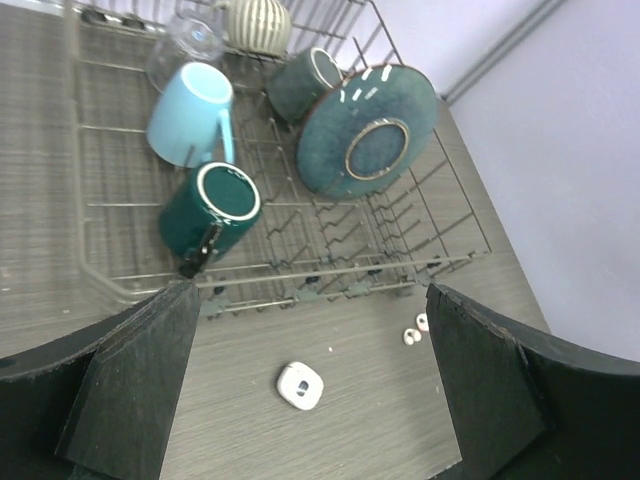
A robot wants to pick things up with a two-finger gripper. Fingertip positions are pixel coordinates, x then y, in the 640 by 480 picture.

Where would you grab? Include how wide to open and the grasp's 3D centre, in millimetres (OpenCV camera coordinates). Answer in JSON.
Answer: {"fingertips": [[273, 367], [319, 406]], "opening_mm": 73, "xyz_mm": [-29, 173, 466]}

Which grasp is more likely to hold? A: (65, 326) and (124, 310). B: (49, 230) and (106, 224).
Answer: B

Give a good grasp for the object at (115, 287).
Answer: [[58, 205], [97, 200]]

